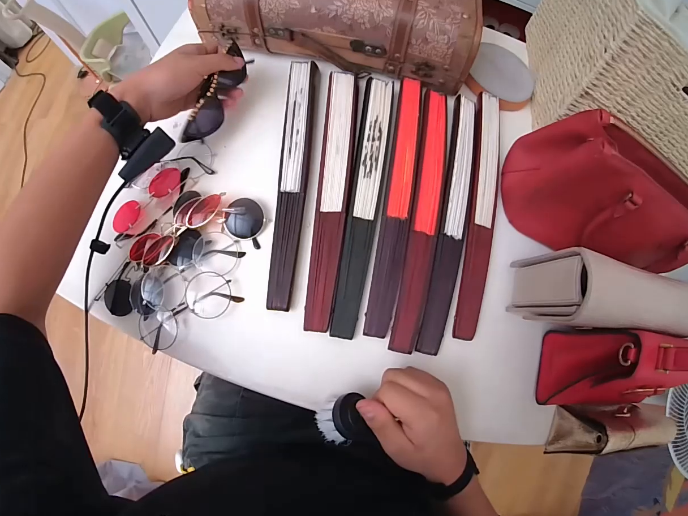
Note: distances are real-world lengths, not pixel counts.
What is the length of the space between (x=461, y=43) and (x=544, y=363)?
0.386m

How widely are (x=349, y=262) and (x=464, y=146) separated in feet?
0.667

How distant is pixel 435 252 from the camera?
0.381 metres

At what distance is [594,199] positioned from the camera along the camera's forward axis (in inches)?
11.45

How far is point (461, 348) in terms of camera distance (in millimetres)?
367

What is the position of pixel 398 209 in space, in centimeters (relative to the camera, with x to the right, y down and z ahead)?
(6.1, -5.5, 38.7)

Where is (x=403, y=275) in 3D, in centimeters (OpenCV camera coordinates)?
(6.6, 1.9, 37.8)

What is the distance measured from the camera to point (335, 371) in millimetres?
361

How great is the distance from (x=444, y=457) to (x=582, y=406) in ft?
0.763

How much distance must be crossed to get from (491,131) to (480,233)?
0.460 feet

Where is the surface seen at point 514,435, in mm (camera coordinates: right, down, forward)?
(216, 211, 349)

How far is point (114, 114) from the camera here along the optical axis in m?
0.266

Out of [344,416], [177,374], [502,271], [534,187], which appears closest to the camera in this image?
[344,416]

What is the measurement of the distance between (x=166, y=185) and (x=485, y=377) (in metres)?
0.450

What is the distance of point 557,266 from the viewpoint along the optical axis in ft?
0.913

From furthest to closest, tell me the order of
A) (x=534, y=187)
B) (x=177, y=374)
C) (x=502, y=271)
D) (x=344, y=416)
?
(x=177, y=374) > (x=502, y=271) > (x=534, y=187) > (x=344, y=416)

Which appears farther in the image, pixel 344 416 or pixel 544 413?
pixel 544 413

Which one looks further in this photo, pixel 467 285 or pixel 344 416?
pixel 467 285

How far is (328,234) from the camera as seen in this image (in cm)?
38.2

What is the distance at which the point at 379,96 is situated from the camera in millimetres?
407

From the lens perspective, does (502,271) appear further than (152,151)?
Yes

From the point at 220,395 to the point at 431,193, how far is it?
409 mm

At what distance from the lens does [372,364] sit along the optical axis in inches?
14.32
